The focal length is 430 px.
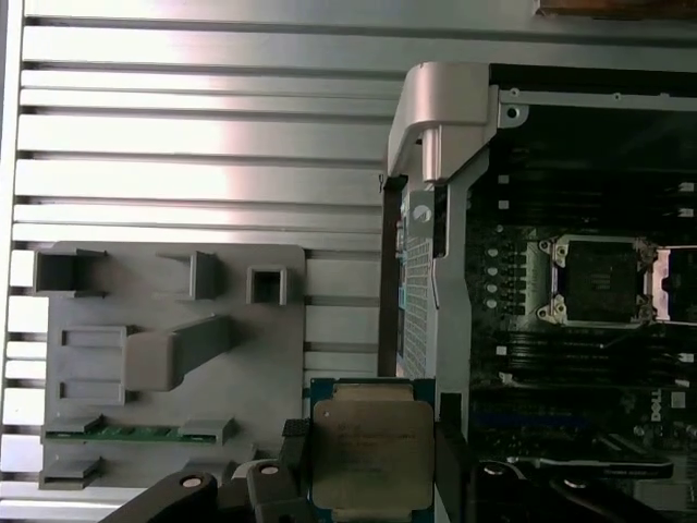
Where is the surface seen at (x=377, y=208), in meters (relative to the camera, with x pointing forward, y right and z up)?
(0.377, 0.027, 0.050)

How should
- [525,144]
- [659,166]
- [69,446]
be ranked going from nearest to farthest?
[525,144]
[659,166]
[69,446]

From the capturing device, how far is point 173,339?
23.0cm

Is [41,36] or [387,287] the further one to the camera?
[41,36]

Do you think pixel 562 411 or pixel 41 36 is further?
pixel 41 36

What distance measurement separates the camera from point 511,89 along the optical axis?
8.13 inches

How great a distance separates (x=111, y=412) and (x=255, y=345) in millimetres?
135

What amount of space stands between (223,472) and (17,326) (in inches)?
8.69

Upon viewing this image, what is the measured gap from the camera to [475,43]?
15.03 inches

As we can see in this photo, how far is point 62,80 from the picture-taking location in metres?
0.380

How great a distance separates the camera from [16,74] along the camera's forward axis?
14.91 inches

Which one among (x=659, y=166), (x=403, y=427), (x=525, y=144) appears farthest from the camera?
(x=659, y=166)

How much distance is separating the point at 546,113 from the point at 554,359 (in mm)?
213

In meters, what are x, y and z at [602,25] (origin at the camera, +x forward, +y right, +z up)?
(0.383, 0.230, 0.215)

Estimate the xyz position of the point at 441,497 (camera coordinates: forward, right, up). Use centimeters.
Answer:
(13.7, 3.0, -7.4)

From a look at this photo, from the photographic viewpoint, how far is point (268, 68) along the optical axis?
0.381 metres

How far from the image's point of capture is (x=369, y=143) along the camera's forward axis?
14.89 inches

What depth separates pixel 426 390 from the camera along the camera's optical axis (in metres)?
0.163

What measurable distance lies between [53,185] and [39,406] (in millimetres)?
193

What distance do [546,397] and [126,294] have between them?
35.9 cm

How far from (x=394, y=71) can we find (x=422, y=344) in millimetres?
256

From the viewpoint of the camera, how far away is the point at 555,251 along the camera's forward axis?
0.351 m

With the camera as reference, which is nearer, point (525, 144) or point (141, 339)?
point (141, 339)
